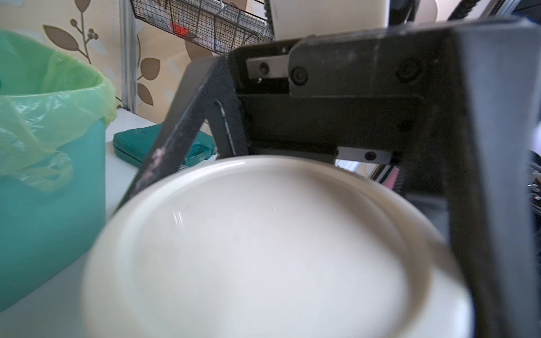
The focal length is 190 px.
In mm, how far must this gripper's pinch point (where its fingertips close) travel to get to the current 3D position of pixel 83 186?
289

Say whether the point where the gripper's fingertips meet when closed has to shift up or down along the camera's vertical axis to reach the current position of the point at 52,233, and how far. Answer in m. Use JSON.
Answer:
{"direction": "down", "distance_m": 0.027}

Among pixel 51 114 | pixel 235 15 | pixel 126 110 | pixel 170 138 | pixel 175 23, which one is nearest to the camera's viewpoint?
pixel 170 138

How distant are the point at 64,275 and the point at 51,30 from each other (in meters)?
0.580

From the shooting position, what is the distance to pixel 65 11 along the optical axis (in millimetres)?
495

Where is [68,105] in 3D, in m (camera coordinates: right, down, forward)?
(-0.198, -0.058, 0.185)

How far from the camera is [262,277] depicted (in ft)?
0.168

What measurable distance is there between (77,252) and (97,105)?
0.754 ft

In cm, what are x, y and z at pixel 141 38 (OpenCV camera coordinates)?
(-46.5, -44.0, 68.0)

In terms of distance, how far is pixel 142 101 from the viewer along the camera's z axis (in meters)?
0.782

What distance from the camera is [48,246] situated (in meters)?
0.242

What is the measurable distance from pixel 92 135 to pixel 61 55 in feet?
0.406

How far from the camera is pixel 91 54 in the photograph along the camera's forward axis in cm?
58.9

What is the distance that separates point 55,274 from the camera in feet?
0.906

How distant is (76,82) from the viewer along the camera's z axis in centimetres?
25.1

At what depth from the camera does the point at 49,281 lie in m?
0.269

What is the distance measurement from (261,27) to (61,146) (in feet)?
1.819

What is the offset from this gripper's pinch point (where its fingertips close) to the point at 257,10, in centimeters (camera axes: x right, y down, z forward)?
(-4.0, -50.4, 48.2)

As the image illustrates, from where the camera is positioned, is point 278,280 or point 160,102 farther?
point 160,102

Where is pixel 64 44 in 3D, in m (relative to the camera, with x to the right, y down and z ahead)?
(-0.566, -0.318, 0.517)

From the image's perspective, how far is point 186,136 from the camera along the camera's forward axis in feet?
0.283

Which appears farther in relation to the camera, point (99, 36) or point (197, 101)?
point (99, 36)

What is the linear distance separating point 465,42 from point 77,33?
0.839 m

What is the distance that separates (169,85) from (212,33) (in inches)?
11.95

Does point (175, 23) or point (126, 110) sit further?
point (126, 110)

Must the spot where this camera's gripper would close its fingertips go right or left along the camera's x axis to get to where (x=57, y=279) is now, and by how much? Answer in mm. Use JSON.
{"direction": "left", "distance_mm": 311}

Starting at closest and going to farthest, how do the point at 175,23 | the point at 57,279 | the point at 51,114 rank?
the point at 51,114, the point at 57,279, the point at 175,23
